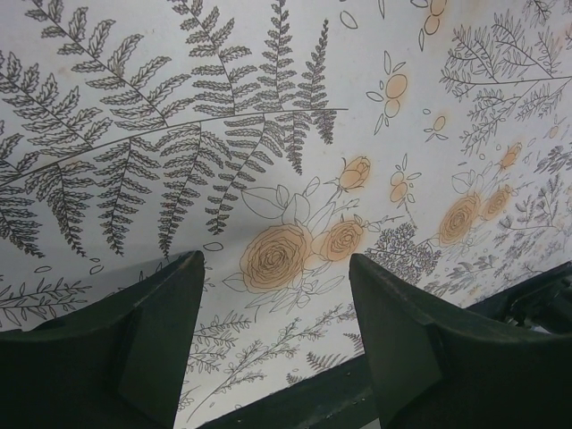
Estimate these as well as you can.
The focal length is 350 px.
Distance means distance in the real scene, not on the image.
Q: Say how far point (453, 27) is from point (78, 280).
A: I'd say 19.3 centimeters.
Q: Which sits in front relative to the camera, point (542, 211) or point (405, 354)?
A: That would be point (405, 354).
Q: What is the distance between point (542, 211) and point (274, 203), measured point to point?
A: About 28.2 centimeters.
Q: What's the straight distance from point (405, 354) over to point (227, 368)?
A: The distance is about 13.9 centimeters.
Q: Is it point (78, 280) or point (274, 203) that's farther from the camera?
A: I'd go with point (274, 203).
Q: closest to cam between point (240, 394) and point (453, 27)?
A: Point (453, 27), by the look of it.
